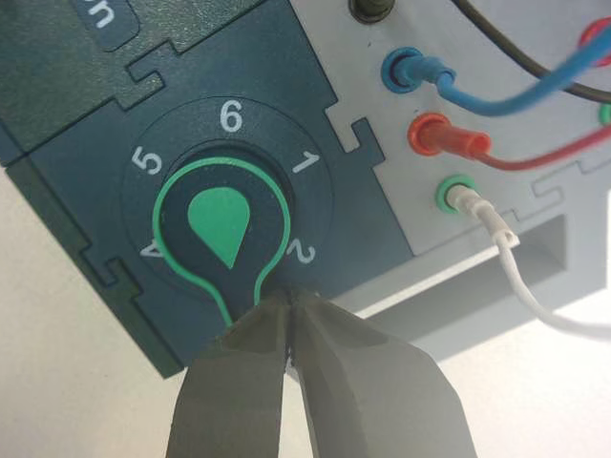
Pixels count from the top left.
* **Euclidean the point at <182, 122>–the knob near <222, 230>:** 3.9 centimetres
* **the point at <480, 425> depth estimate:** 29.2 centimetres
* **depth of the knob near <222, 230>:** 11.9 centimetres
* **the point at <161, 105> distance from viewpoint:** 12.5 centimetres
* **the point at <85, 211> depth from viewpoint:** 13.3 centimetres
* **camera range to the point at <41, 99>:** 12.1 centimetres
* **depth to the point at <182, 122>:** 12.7 centimetres
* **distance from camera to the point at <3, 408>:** 25.7 centimetres
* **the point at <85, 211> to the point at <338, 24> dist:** 10.3 centimetres
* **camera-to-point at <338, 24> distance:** 12.3 centimetres
